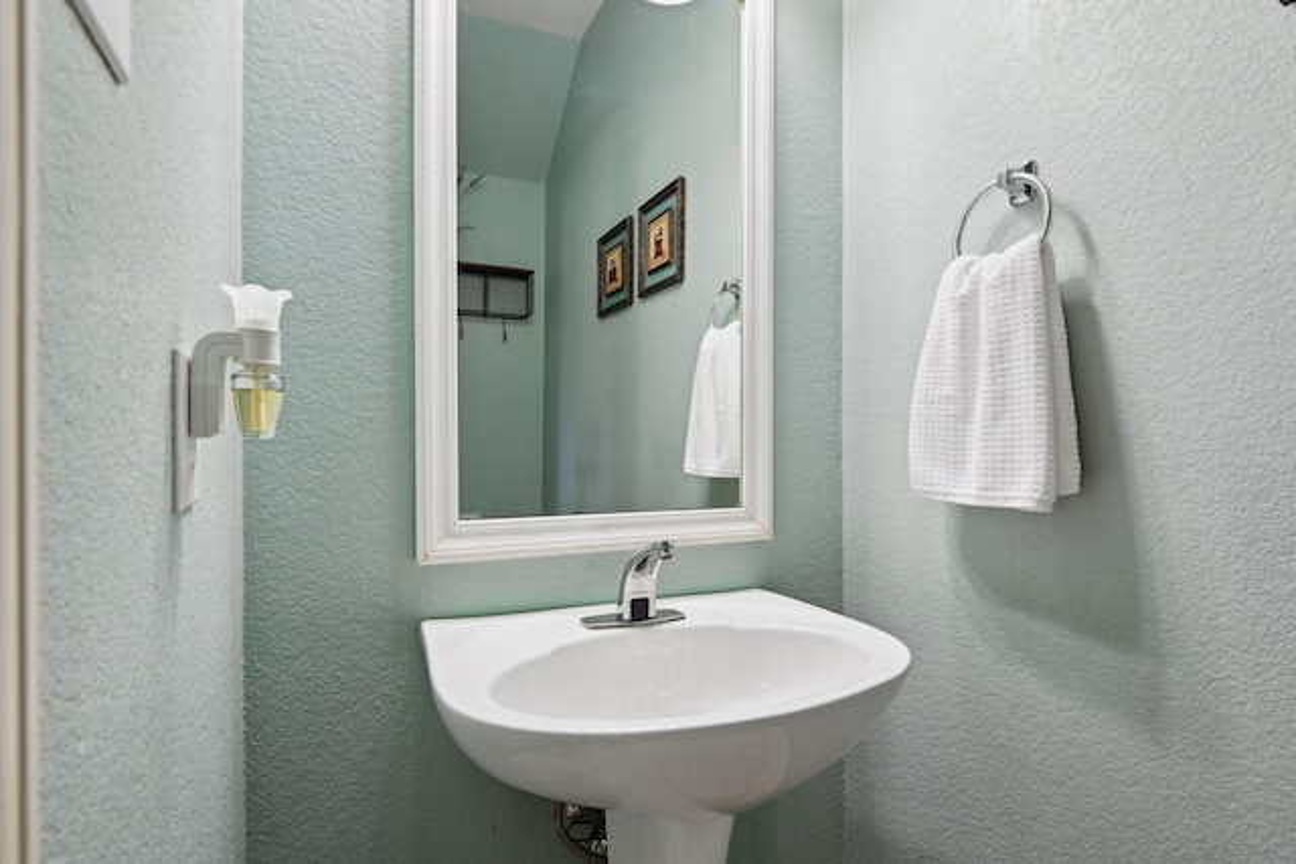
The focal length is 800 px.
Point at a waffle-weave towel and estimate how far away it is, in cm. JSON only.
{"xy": [995, 387], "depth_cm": 101.8}
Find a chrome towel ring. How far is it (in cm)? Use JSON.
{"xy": [1015, 197], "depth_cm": 106.3}
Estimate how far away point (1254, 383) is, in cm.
83.2
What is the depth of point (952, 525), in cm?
116.0
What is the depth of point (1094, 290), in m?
0.978
